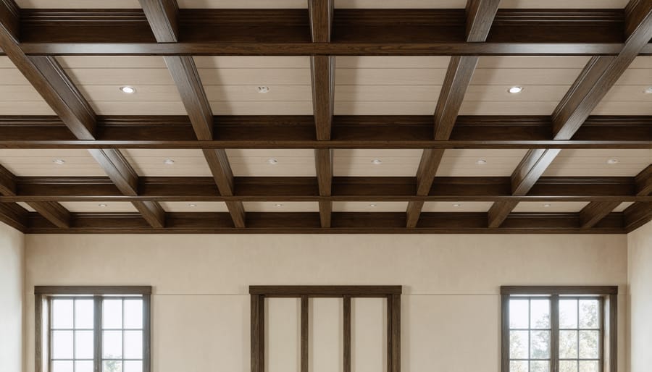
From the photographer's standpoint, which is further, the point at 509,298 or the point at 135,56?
the point at 509,298

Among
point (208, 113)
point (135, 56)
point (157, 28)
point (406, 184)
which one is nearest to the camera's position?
point (157, 28)

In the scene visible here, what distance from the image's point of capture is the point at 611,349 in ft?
33.8

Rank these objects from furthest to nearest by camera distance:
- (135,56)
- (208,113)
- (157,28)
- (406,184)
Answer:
1. (406,184)
2. (208,113)
3. (135,56)
4. (157,28)

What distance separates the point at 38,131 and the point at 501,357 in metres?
6.73

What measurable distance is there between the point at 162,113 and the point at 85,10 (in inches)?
81.3

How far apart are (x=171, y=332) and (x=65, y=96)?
16.6 ft

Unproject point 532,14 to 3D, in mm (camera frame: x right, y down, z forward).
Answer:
(1379, -1147, 5039)

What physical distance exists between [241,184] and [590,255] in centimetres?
505

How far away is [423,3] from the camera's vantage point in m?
5.00

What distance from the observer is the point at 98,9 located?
4988 mm

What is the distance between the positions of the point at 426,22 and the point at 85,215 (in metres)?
6.92

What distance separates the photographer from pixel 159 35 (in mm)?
4918

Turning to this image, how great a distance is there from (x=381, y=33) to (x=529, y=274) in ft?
21.1

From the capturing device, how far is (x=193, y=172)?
880 centimetres

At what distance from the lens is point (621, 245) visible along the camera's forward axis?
1055cm

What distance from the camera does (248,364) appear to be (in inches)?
410

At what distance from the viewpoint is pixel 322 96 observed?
598 cm

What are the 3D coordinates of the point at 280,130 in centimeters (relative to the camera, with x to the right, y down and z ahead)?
(-43, -52, 711)

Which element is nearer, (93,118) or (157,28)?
(157,28)

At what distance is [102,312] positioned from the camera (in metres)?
10.6

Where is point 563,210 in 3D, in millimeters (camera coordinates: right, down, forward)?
(3261, 334, 10391)
